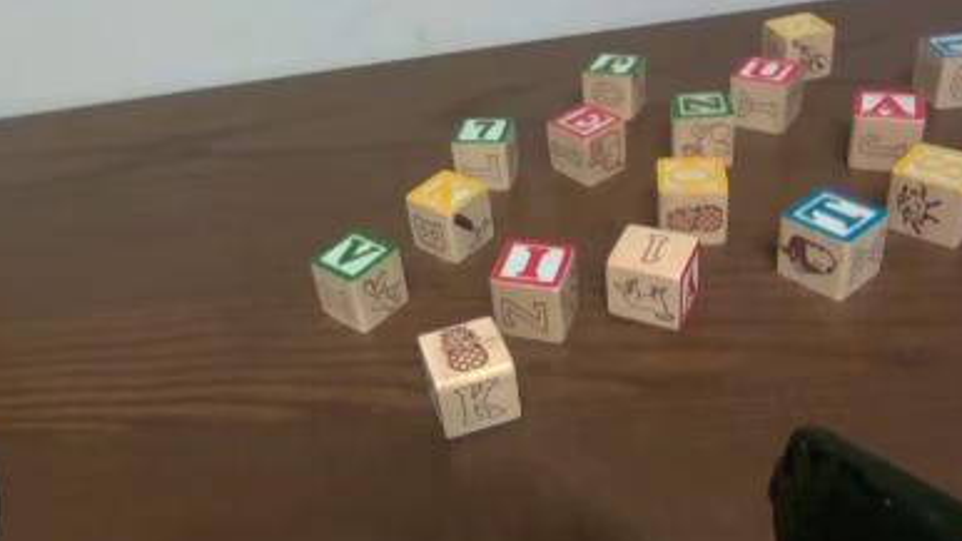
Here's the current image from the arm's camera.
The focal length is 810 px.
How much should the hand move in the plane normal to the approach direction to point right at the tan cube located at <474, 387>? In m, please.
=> Shift 0.036 m to the right and 0.122 m down.
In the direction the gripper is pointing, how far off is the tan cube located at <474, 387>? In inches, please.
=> Estimated 6.4 in.
